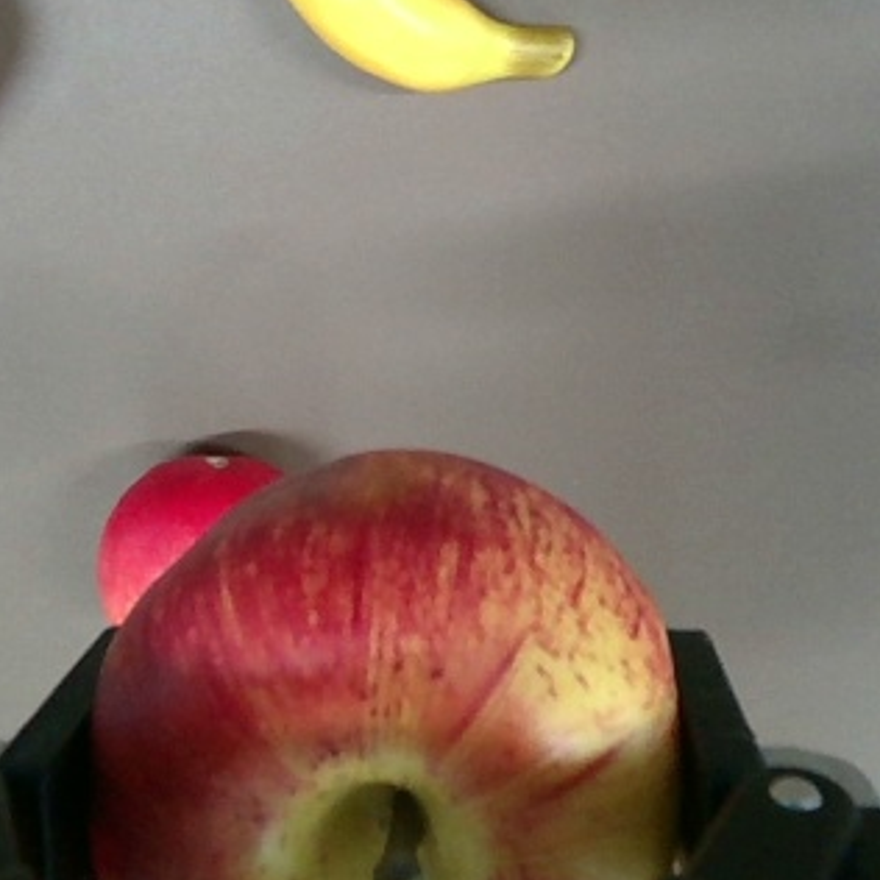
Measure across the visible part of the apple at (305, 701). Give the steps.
Actual size ≈ 6.9 cm
Edges: (96, 701), (675, 701)
Size in pixels = 675 - 96 = 579 px
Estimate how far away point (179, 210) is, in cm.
39.5
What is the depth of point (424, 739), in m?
0.12
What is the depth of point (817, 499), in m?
0.44
